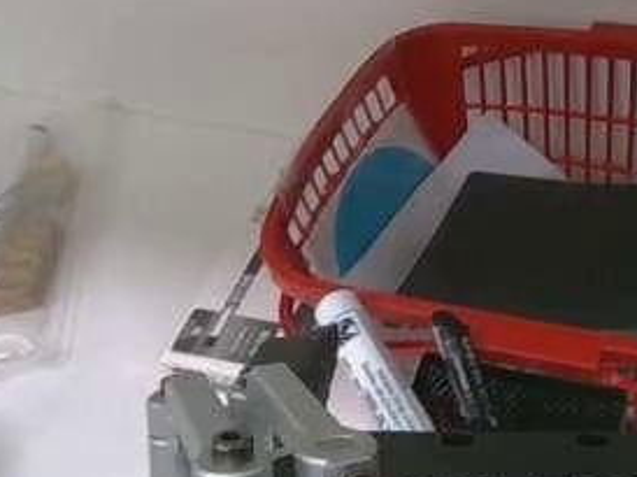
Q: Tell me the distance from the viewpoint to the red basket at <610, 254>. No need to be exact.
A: 15 in.
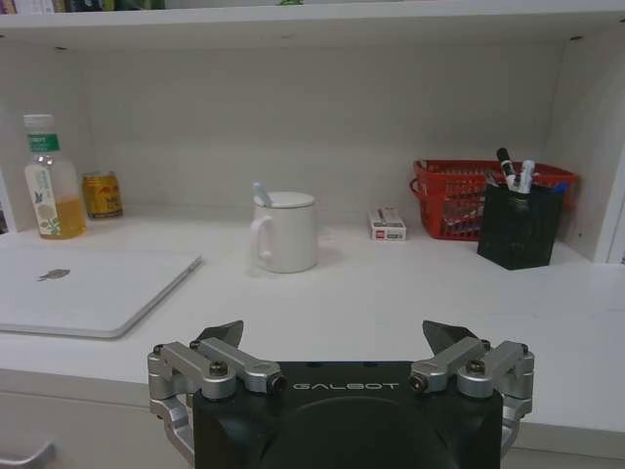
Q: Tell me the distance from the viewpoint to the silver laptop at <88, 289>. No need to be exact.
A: 17 in.
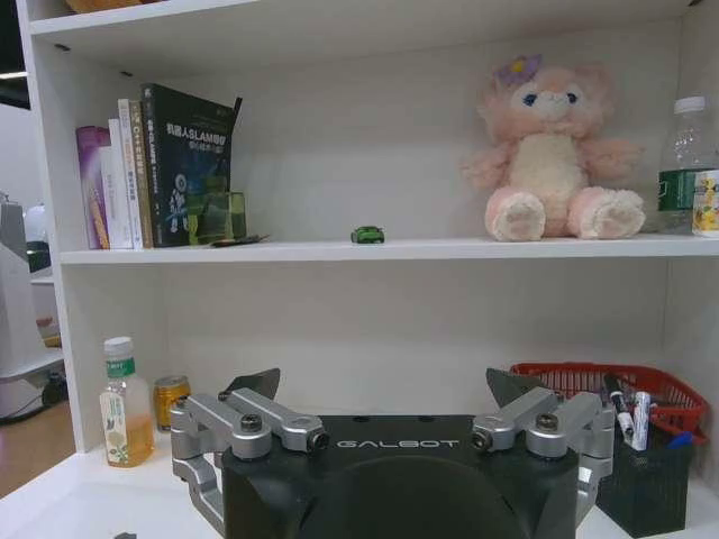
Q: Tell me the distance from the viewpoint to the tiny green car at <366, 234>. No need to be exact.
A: 25 in.
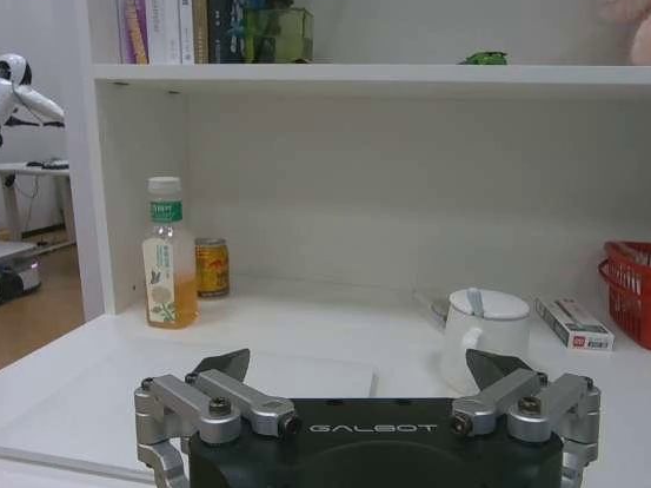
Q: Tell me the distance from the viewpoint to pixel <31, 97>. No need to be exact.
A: 108 in.
